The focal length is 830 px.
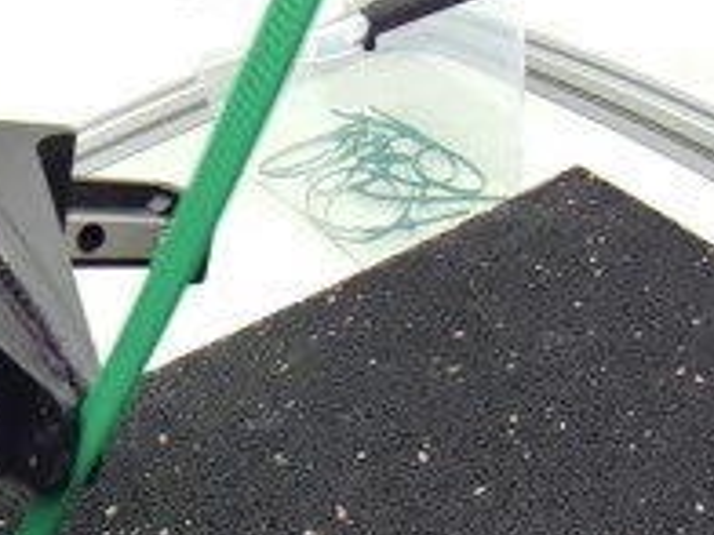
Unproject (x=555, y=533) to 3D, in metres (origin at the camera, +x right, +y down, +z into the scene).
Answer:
(0.095, 0.111, 0.354)

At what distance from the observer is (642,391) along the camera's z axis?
41.6 centimetres

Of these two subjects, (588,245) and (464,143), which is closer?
(588,245)

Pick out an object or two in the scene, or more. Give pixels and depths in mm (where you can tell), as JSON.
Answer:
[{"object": "bin", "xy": [395, 20], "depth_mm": 443}, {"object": "tie", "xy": [234, 114]}]

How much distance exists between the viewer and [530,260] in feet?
1.708

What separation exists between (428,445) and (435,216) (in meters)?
0.213

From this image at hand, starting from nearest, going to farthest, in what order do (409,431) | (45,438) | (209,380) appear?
(45,438) < (409,431) < (209,380)

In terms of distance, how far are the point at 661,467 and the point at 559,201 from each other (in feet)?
0.775

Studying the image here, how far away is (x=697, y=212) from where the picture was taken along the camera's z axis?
1.831 ft

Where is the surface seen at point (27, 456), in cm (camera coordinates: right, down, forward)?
(-3.4, 2.0, 8.0)

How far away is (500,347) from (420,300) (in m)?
0.065

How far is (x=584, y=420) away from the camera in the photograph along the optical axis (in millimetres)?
405

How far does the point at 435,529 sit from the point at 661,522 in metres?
0.108

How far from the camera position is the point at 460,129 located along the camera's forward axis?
0.585 metres

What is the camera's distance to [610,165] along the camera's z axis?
622 mm

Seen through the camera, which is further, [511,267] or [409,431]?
[511,267]

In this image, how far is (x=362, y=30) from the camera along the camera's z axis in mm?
438

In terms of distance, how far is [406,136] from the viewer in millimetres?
621
